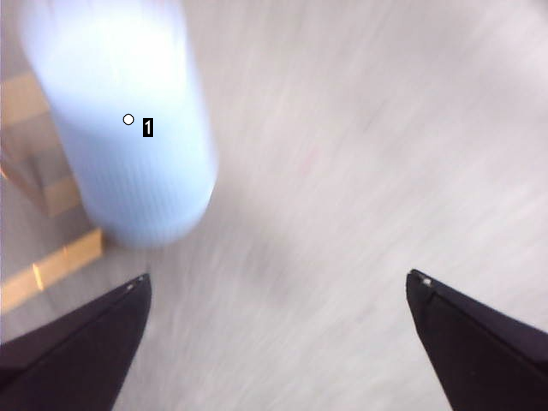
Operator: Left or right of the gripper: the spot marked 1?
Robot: Left
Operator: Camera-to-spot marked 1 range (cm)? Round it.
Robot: 15 cm
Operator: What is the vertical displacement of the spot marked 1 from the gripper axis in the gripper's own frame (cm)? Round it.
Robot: Up by 5 cm
